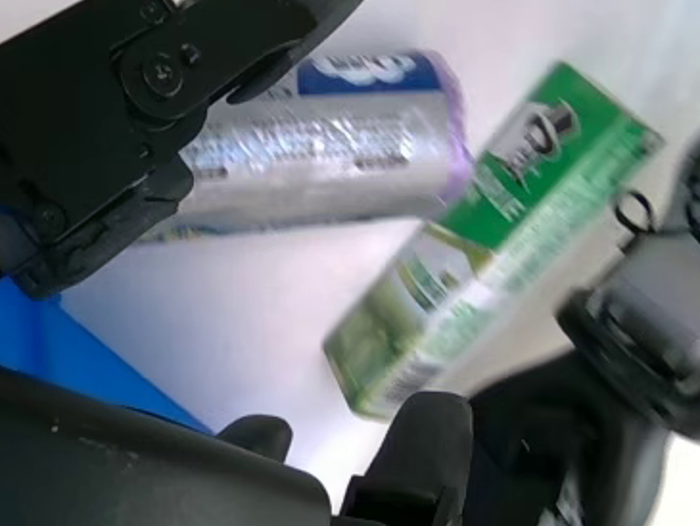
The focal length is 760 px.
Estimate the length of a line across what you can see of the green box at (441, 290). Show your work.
Real size ≈ 14.4 cm
Edges: (346, 398), (612, 100)
Size in the image = √((612 - 346)² + (398 - 100)²) = 399 px
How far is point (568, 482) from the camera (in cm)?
25.0
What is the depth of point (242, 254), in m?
0.270
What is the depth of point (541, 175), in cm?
23.9
